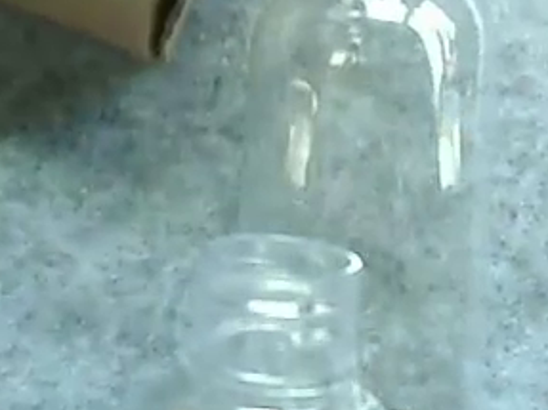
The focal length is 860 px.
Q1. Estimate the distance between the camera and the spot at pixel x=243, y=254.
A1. roughly 15.2 centimeters

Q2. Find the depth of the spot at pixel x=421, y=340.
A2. roughly 16.1 centimeters

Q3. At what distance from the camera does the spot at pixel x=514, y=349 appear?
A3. roughly 16.3 centimeters

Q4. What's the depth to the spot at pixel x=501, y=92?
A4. roughly 16.8 centimeters

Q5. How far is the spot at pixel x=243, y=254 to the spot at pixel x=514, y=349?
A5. roughly 5.6 centimeters

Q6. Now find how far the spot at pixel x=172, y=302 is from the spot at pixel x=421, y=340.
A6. roughly 4.7 centimeters

